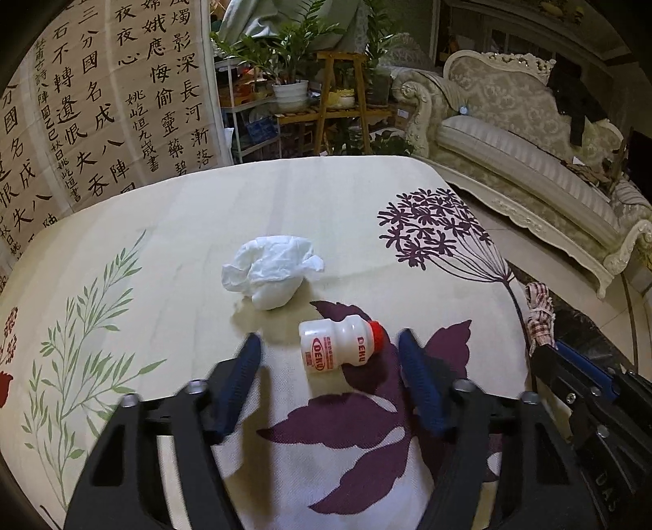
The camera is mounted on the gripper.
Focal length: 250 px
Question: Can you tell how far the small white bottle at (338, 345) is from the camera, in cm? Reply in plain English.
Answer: Approximately 10.7 cm.

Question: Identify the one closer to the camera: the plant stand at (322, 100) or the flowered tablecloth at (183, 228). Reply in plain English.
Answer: the flowered tablecloth

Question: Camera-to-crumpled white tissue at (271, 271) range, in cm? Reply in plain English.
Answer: It's 12.6 cm away.

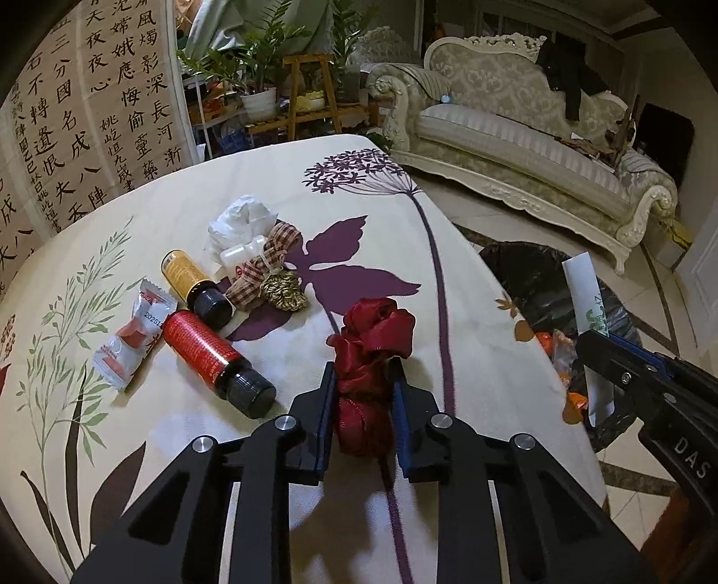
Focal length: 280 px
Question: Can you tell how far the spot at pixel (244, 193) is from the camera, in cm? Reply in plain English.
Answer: Approximately 24.4 cm.

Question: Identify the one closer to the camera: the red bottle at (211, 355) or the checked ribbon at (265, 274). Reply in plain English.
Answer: the red bottle

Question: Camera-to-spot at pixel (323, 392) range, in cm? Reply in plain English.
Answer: It's 9.5 cm away.

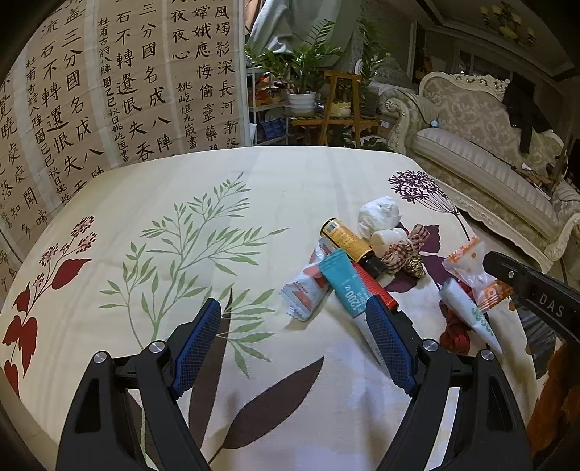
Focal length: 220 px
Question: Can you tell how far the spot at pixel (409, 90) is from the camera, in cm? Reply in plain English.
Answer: Approximately 180.6 cm.

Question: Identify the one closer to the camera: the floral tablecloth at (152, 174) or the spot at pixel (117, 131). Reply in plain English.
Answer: the floral tablecloth at (152, 174)

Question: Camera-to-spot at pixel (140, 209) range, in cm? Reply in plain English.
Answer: It's 26.5 cm away.

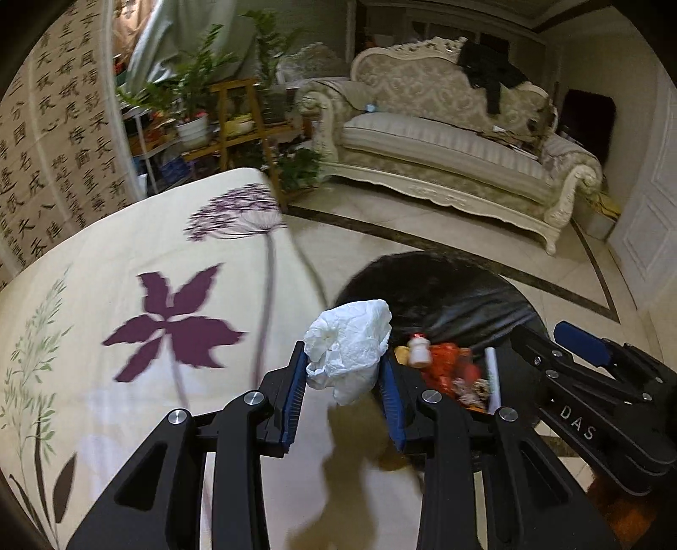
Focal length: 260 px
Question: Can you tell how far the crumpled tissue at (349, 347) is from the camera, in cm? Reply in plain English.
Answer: Approximately 9.9 cm.

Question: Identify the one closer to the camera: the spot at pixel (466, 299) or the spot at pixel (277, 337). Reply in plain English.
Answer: the spot at pixel (277, 337)

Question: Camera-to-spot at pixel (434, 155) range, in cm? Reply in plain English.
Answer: It's 118.3 cm away.

